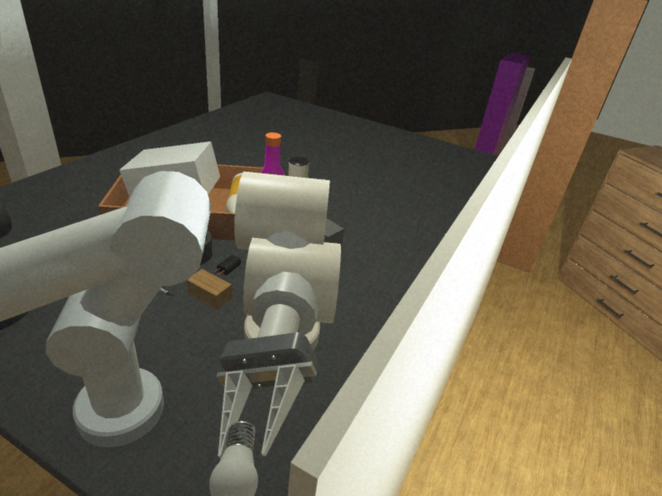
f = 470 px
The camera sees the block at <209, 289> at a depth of 922 millimetres.
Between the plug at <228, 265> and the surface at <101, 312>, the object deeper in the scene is the plug at <228, 265>.
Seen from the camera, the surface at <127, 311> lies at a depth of 570 millimetres.
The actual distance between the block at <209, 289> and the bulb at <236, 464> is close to 556 millimetres.
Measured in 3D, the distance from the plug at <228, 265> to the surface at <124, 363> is 441 millimetres.
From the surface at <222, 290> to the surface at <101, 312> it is 364 millimetres.
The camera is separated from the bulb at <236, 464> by 400 millimetres.
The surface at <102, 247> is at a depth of 494 millimetres.
